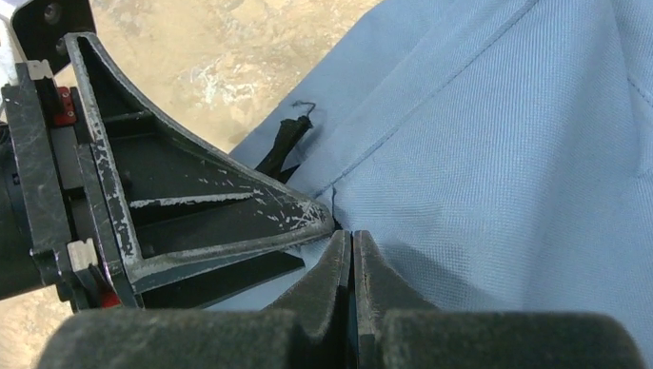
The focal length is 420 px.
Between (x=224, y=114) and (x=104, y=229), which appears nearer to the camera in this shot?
(x=104, y=229)

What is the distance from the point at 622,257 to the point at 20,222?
0.760 feet

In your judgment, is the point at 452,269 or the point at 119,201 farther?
the point at 452,269

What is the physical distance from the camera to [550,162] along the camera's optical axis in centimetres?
16.1

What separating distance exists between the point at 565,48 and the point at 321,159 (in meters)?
0.122

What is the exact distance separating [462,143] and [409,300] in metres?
0.108

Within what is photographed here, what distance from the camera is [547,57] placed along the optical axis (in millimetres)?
166

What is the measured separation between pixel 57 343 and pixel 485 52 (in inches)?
7.40

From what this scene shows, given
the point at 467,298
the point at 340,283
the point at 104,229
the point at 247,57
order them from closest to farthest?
the point at 340,283 < the point at 104,229 < the point at 467,298 < the point at 247,57

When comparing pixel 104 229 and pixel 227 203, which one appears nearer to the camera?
pixel 104 229

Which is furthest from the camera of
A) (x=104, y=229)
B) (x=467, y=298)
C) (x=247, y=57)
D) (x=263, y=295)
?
(x=247, y=57)

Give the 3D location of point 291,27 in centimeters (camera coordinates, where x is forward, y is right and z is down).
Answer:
(34.1, -2.7, -12.8)

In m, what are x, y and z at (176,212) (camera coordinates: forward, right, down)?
(0.153, -0.054, 0.010)

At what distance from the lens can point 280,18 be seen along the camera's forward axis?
1.134 ft

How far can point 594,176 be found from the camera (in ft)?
0.560

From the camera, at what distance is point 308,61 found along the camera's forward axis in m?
0.332

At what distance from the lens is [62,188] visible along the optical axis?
0.472 ft

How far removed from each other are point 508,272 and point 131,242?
136 mm

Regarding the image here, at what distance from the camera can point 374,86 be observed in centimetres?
23.6

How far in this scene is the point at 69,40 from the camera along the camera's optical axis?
162mm

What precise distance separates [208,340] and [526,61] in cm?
17.9

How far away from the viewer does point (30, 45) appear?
18.7 cm

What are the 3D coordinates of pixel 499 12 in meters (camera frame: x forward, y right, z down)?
(0.183, 0.079, -0.078)
